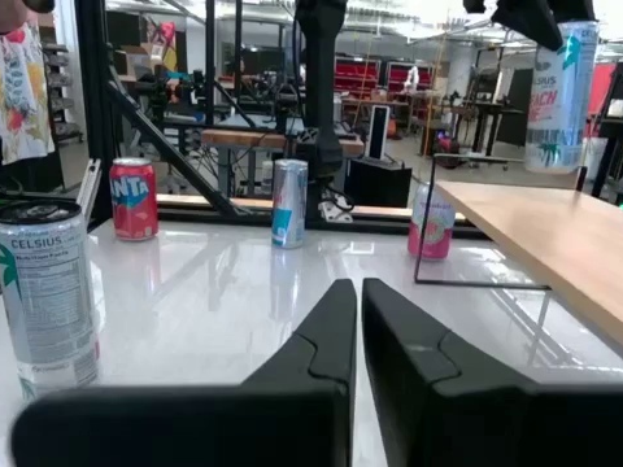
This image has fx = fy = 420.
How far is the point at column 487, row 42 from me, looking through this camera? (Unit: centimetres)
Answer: The camera is 436.6 centimetres from the point at column 487, row 42.
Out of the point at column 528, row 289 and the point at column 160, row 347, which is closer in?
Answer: The point at column 160, row 347 is closer.
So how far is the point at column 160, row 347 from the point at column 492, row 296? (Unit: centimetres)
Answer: It comes to 42.3 centimetres.
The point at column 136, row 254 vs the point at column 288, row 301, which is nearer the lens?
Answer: the point at column 288, row 301
